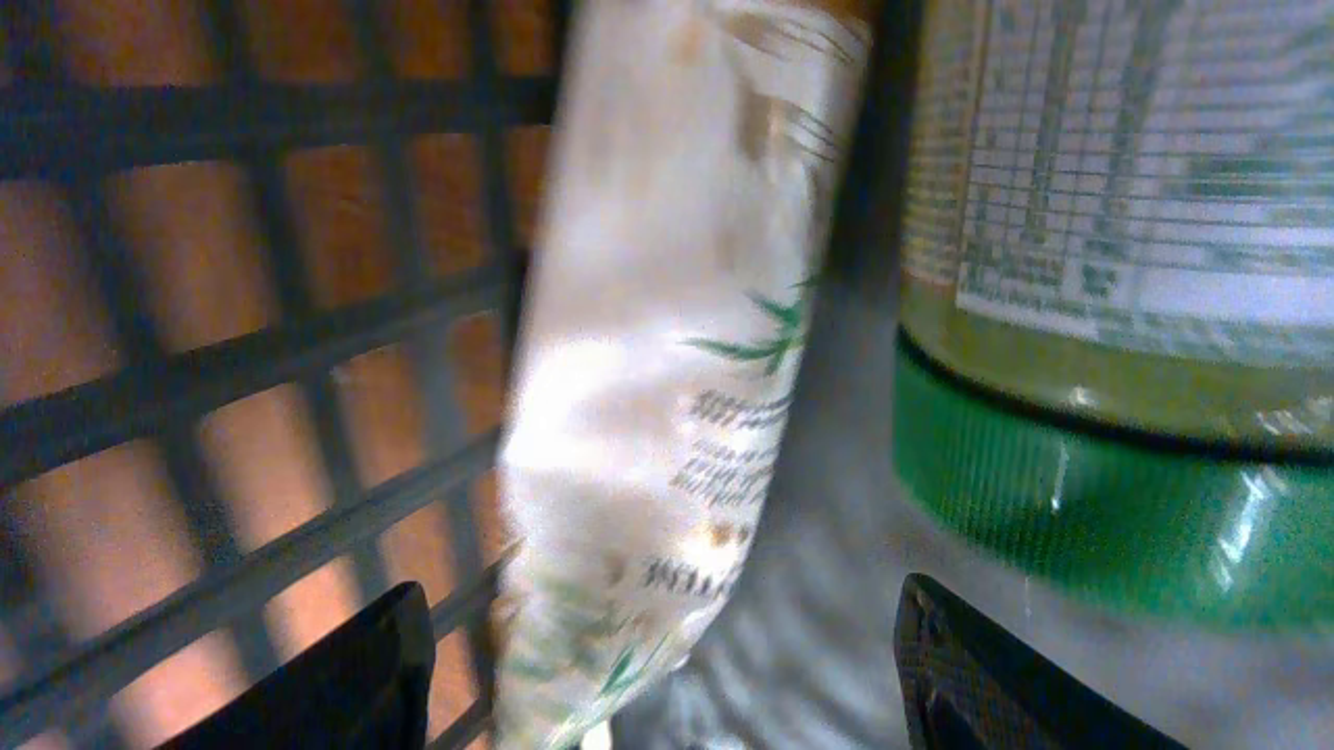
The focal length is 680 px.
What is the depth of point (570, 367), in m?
0.137
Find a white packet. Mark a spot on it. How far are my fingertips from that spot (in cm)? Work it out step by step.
Where the fingertips would meet: pixel (662, 615), depth ≈ 9.5 cm
White packet: pixel (668, 355), depth ≈ 12.9 cm
Forward = object depth - fingertip depth = 12.9 - 9.5 = 3.4 cm
Right of the fingertips ≈ 0.1 cm
Down from the fingertips ≈ -3.8 cm
Total distance = √(forward² + right² + down²) = √(3.4² + 0.1² + (-3.8)²) = 5.1 cm
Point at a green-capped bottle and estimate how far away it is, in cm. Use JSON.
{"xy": [1116, 251], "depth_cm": 6.9}
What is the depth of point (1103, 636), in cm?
15.1
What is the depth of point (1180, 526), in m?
0.073
